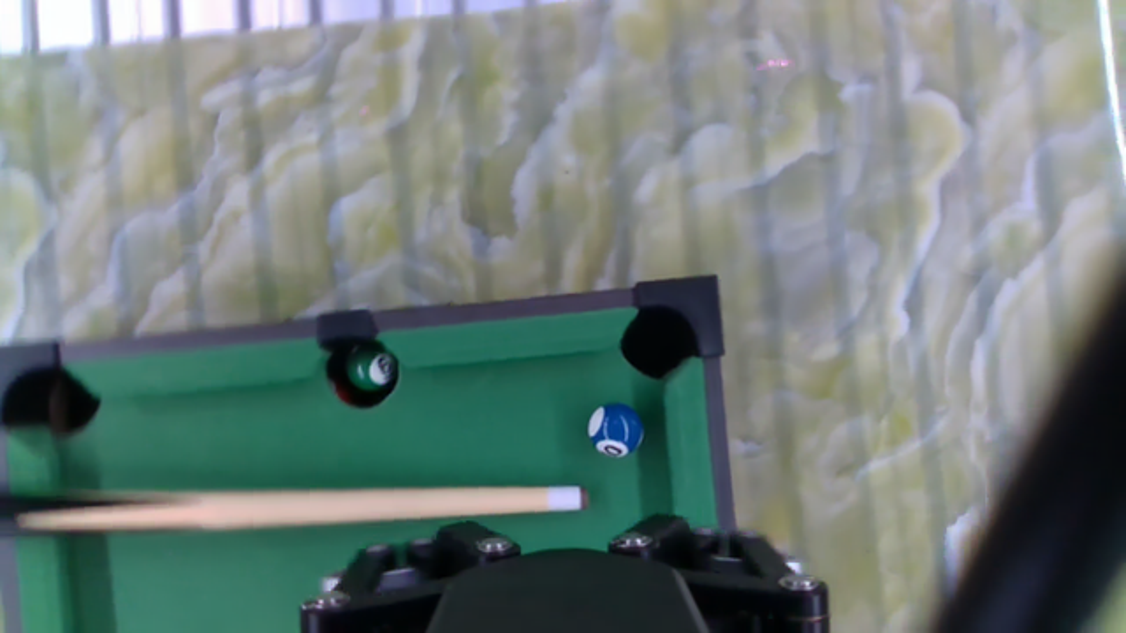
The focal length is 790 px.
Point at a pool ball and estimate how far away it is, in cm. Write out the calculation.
Pixel: (614, 431)
Endpoints: (588, 429), (643, 429)
Span in pixels = 643 - 588 = 55 px
Physical span ≈ 2.6 cm
Depth = focal length · physical span / span in pixels = 790 · 2.6 / 55 = 37.3 cm
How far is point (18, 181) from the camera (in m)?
0.44
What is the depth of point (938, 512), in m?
0.45
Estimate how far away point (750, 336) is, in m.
0.45
